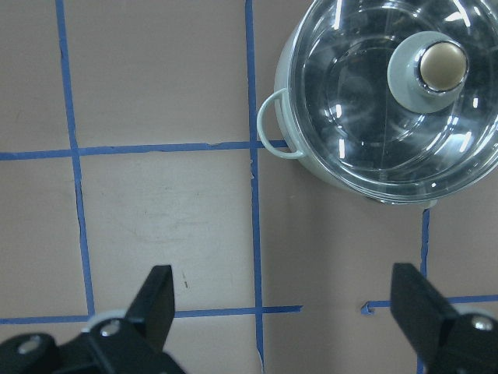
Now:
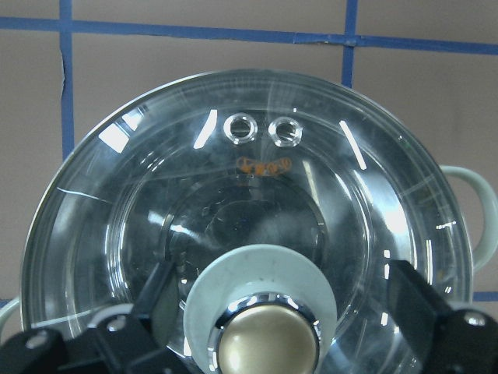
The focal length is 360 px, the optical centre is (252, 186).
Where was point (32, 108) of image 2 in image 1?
[229, 32]
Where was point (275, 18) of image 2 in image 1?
out of view
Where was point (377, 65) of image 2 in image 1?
out of view
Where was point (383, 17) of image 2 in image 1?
out of view
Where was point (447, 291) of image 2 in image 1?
out of view
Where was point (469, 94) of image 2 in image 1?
out of view
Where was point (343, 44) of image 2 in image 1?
out of view
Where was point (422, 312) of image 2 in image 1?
on the gripper
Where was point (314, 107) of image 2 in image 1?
out of view
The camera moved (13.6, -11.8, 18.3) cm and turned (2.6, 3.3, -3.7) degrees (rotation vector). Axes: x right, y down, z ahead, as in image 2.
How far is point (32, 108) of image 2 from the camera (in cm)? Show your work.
Match in image 1: (229, 32)
Lens distortion: small
With the camera's turn undone = (229, 32) rotated by (-2.6, -3.3, 3.7) degrees = (218, 49)
Disparity in x = 218 - 32 = 186 px
Pixels from centre = 218 - 252 = -34 px
Depth = (focal length * move right - pixels from centre * move ahead) / disparity = (360 * 13.6 - (-34) * 18.3) / 186 = (4896 - (-622.2)) / 186 = 5518.2 / 186 = 29.7 cm
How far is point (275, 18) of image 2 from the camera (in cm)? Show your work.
Match in image 1: out of view, so can't triangulate
Depth by eye ~ 31.6 cm
